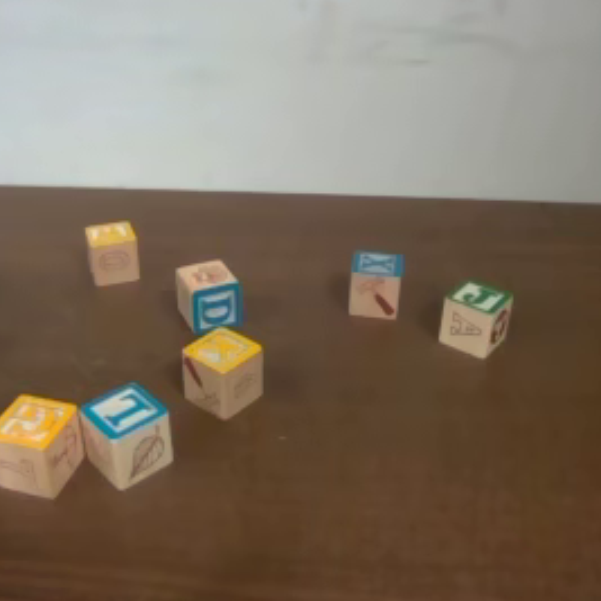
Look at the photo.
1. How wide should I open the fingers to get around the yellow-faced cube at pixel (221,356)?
1.6 in
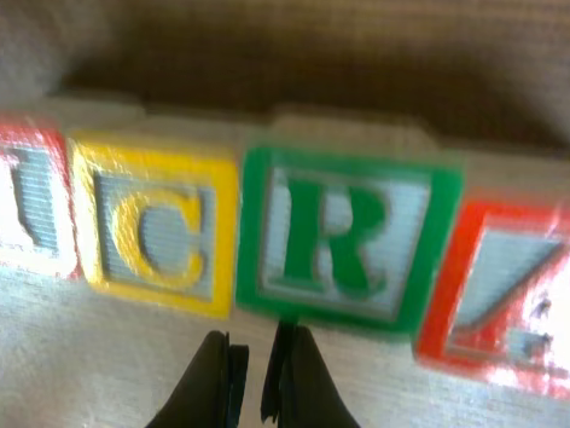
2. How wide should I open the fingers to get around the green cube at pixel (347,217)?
1.2 in
